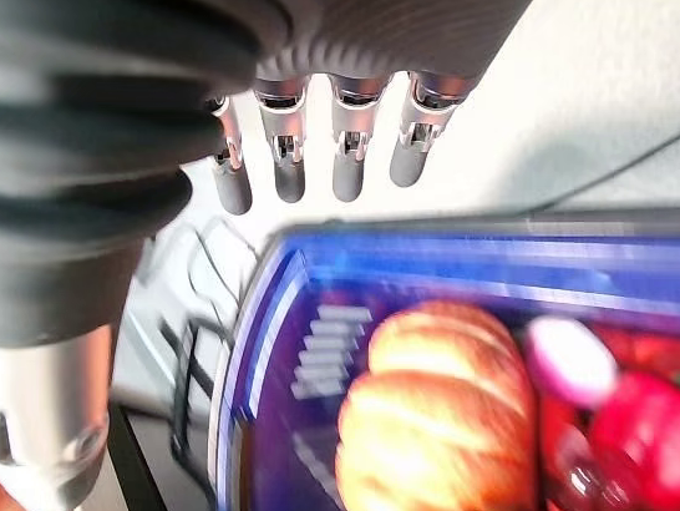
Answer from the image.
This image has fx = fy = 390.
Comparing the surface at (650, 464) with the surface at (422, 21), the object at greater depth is the surface at (650, 464).
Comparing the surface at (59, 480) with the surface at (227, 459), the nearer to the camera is the surface at (59, 480).
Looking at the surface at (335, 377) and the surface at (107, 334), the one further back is the surface at (335, 377).
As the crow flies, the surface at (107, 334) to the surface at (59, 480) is 0.028 meters.
